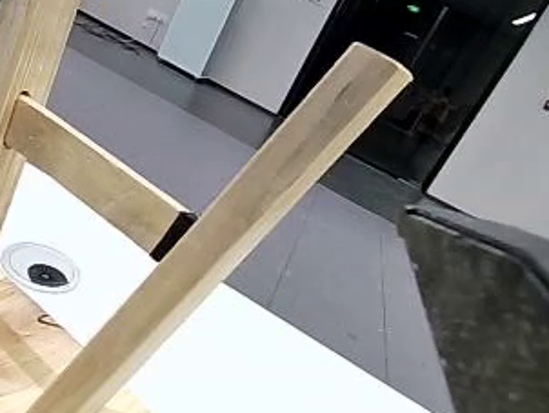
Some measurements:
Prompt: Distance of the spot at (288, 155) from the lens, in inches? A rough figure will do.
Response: 8 inches

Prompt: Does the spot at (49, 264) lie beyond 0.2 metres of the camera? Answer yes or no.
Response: Yes

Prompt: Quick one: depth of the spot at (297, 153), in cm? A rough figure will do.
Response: 20 centimetres

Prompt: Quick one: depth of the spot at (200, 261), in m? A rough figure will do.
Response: 0.21 metres

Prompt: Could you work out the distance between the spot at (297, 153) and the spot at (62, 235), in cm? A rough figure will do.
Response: 29 centimetres

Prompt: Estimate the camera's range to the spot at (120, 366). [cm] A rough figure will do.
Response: 23 centimetres

